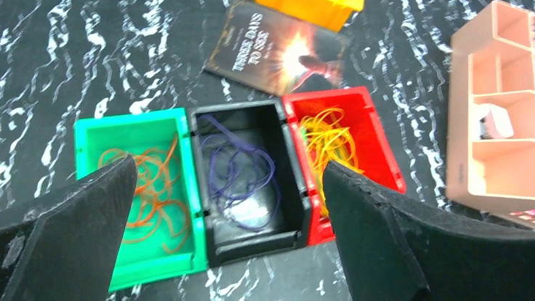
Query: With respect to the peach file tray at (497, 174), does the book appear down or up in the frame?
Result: up
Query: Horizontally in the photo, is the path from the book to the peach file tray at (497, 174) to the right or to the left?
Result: right
